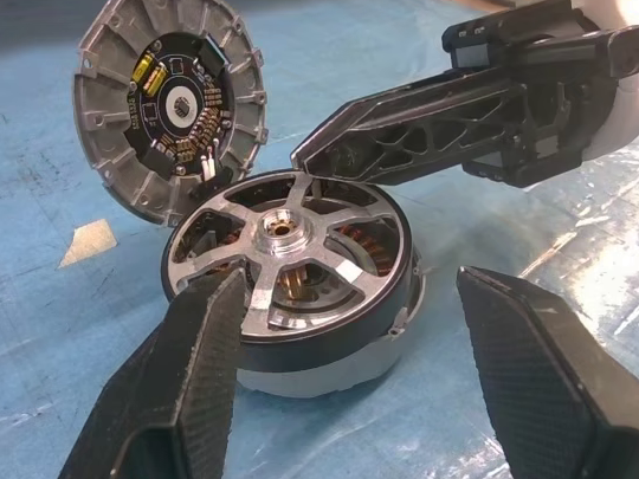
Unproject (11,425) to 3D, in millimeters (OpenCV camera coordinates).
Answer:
(-108, 65, 156)

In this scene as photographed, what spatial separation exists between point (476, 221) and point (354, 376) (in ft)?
0.456

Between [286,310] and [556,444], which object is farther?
[286,310]

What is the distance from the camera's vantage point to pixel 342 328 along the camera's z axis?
0.451 feet

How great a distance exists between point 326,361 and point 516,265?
0.457 ft

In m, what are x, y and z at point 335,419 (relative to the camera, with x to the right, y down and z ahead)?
(0.006, 0.066, 0.169)

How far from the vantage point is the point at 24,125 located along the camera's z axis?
0.317 metres

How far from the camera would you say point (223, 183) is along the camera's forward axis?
0.194m

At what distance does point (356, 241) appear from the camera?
16.6cm

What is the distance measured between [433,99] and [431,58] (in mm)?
342

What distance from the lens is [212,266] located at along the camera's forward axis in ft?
0.519

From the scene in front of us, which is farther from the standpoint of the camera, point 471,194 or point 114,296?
point 471,194

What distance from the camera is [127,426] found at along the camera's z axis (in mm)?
60

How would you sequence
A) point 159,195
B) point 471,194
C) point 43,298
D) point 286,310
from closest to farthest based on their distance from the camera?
point 286,310, point 159,195, point 43,298, point 471,194

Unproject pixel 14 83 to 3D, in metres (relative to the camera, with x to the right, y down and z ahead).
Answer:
(-0.251, -0.129, 0.370)

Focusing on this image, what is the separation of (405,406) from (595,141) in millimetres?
118

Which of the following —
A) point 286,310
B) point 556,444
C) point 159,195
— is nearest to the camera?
point 556,444

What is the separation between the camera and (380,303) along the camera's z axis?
5.57 inches

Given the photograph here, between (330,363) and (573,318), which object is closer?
(573,318)

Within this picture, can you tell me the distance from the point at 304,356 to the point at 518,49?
0.389 ft

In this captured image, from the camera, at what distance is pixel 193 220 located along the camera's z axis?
171mm

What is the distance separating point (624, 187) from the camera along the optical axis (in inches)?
11.94

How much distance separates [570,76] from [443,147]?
0.045 m
